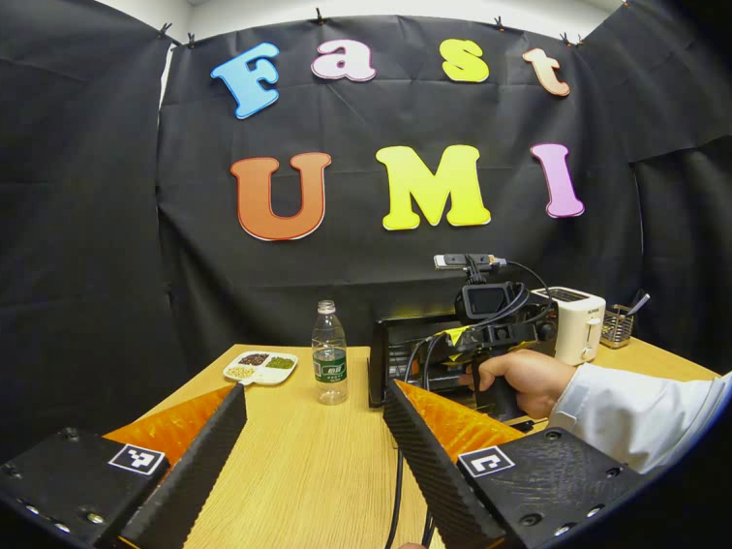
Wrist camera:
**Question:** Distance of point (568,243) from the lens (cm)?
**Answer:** 87.5 centimetres.

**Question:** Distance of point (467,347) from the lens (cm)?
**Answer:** 29.0 centimetres.

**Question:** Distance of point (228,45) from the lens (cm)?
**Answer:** 73.5 centimetres.

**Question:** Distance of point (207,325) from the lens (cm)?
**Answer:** 85.8 centimetres.

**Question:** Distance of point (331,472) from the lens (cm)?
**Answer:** 33.0 centimetres.

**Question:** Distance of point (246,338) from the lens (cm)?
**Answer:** 89.0 centimetres.

